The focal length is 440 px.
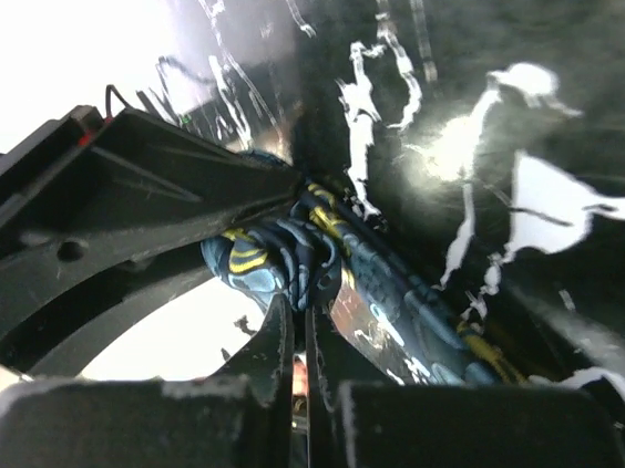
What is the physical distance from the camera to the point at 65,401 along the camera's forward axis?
0.033m

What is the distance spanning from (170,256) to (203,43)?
8.9cm

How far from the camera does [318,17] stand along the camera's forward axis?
0.091 meters

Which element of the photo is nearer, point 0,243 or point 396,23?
point 396,23

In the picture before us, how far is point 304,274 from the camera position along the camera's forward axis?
0.132m

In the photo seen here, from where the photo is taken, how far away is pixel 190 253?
0.568ft

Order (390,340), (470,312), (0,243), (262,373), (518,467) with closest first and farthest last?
(518,467)
(262,373)
(470,312)
(0,243)
(390,340)

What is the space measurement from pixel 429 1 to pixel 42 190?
0.448 feet

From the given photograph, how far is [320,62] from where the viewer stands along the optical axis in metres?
0.101

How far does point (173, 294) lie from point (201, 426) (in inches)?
6.11

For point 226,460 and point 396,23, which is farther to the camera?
point 396,23

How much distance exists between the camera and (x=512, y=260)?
8.0 cm

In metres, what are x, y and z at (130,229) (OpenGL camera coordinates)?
(-0.059, 0.001, -0.140)

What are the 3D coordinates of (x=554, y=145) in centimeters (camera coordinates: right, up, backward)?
(3.2, 1.2, -5.8)

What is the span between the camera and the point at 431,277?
0.115 m

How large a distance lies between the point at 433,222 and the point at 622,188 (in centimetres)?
4.6

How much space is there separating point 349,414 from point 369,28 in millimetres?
68

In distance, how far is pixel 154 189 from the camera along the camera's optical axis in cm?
15.6

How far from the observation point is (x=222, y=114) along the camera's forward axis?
229mm

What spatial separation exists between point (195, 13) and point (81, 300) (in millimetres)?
120

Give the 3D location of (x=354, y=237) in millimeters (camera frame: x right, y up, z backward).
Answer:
(12, -1, -131)

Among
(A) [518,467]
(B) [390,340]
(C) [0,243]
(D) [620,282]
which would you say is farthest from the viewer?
(B) [390,340]

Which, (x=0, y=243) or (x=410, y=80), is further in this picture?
(x=0, y=243)
